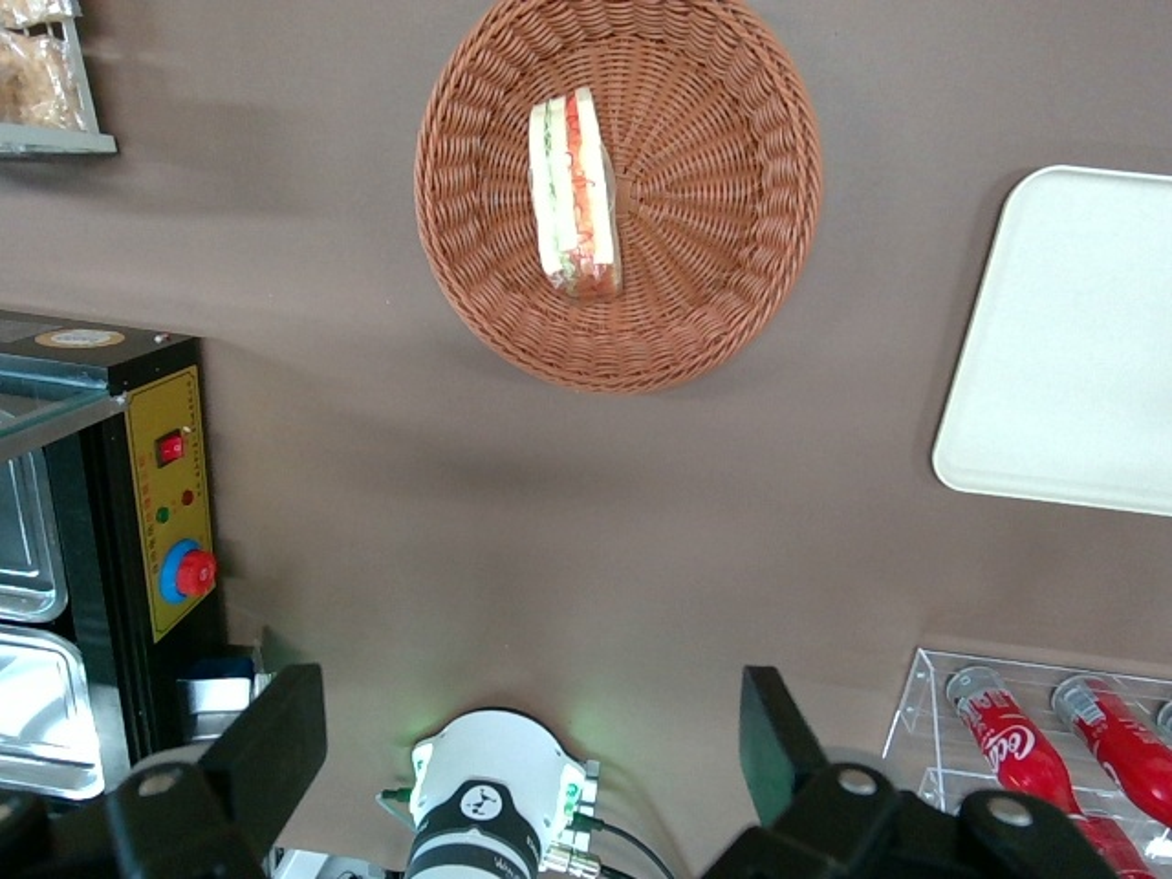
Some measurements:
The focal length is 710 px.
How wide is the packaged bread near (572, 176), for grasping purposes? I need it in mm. 53 mm
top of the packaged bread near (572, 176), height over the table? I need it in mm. 125 mm
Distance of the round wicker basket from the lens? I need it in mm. 529 mm
